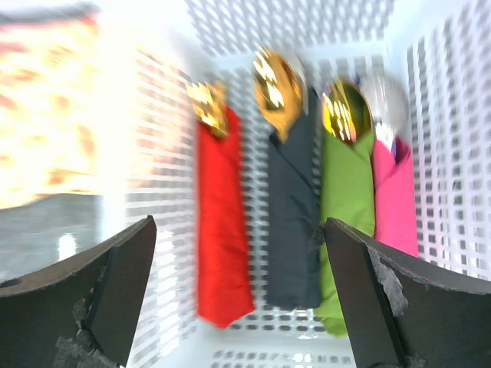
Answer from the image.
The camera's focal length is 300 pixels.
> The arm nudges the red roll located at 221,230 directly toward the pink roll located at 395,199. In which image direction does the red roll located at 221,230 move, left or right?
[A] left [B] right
B
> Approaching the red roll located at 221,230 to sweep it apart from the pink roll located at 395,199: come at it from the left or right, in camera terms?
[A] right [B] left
A
